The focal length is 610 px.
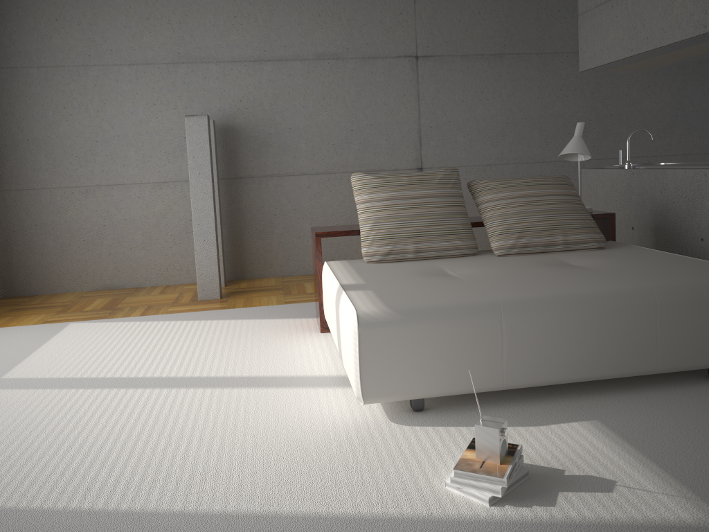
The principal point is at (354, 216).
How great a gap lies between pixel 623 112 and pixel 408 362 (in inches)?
216

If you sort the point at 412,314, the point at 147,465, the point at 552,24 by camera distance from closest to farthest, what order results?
the point at 147,465
the point at 412,314
the point at 552,24

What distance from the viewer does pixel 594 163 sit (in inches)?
278

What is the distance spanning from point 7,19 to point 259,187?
9.76 ft

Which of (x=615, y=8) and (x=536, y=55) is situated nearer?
(x=615, y=8)

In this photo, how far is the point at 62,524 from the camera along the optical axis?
209 cm

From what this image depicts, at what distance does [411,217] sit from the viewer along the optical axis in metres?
4.08

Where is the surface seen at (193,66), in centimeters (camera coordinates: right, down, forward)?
(-167, -156, 636)

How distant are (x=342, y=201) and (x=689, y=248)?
341 cm

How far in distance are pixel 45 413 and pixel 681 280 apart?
10.7 ft

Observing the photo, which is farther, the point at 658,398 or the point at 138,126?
the point at 138,126

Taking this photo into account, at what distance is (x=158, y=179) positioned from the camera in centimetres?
640

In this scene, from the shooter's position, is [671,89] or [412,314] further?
[671,89]

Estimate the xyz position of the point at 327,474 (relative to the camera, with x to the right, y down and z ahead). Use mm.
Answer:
(-102, 985, 2345)

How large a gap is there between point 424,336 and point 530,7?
17.2ft

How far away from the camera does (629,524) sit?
6.33ft

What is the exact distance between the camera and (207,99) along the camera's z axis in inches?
252

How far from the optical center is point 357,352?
273cm

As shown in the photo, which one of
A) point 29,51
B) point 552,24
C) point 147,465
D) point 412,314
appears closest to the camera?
point 147,465

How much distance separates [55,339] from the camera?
454cm

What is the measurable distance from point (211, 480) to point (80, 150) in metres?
4.83

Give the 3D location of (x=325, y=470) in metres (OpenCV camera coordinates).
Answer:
(-0.11, 0.98, 2.38)

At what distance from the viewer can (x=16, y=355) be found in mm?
4150
